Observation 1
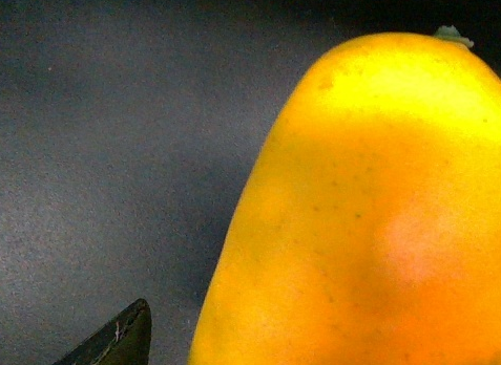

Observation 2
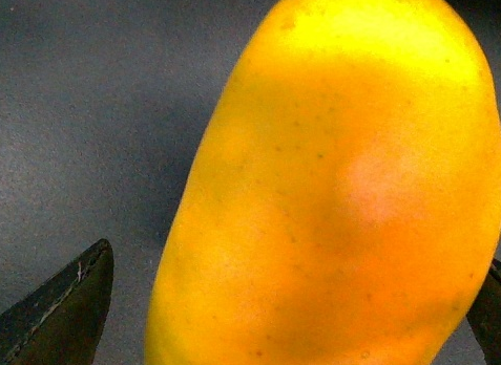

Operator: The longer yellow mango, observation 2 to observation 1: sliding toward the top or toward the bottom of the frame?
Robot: Toward the bottom
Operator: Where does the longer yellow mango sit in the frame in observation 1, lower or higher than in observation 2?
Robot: Lower
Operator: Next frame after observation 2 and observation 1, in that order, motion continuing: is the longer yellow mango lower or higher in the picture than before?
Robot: Lower
